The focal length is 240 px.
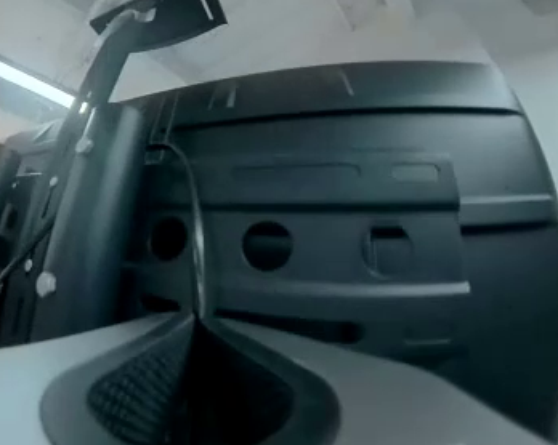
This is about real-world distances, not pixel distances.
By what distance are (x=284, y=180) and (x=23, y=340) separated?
276mm

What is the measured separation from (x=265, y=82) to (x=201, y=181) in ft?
0.804

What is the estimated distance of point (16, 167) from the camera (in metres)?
0.182

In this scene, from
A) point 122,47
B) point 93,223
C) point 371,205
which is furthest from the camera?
point 122,47

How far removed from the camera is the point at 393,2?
4.064 ft

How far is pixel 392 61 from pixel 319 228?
0.345 m

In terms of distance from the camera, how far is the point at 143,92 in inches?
72.33

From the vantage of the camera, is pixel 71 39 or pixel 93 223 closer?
pixel 93 223

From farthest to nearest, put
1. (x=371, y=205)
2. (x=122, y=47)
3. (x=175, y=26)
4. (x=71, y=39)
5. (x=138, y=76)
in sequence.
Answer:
1. (x=138, y=76)
2. (x=71, y=39)
3. (x=175, y=26)
4. (x=122, y=47)
5. (x=371, y=205)

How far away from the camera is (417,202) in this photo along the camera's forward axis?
157mm

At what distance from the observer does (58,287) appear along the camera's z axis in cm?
10.0

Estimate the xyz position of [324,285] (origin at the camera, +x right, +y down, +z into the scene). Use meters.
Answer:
(0.027, 0.036, 0.146)

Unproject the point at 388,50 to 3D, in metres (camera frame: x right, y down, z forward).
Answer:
(0.760, -1.023, 1.332)

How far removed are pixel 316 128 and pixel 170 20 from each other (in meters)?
0.355

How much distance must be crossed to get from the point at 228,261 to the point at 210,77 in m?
2.167

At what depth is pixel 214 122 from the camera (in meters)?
0.300

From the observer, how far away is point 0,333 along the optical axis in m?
0.136

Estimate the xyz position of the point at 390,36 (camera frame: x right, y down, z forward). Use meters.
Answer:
(0.807, -1.142, 1.334)

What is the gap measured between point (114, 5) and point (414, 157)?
197.7 cm

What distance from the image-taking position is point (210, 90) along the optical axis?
33.6 centimetres

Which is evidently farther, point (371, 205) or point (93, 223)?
point (371, 205)

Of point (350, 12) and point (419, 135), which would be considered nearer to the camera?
point (419, 135)

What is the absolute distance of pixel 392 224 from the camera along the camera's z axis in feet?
0.506
